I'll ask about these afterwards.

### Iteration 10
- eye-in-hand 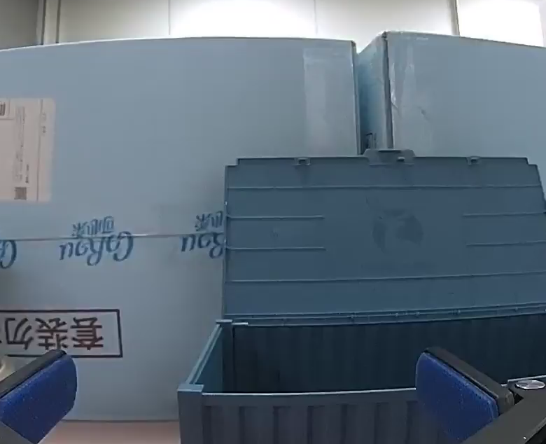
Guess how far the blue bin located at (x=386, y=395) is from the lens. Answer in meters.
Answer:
around 0.173 m

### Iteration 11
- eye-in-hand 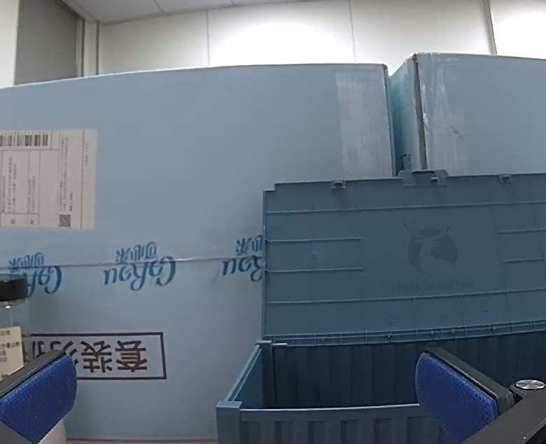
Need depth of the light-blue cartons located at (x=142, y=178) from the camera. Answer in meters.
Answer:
around 0.358 m
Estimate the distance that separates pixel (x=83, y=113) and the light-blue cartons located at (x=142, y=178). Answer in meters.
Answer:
around 0.066 m
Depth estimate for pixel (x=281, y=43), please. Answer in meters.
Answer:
around 3.974 m
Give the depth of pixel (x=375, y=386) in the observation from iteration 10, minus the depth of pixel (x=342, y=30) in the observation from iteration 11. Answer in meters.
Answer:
-3.652 m
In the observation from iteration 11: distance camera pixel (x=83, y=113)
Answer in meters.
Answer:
around 0.355 m
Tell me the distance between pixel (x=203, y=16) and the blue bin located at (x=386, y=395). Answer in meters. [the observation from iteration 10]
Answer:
around 4.122 m
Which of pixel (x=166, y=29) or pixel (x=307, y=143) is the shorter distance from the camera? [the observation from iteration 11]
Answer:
pixel (x=307, y=143)
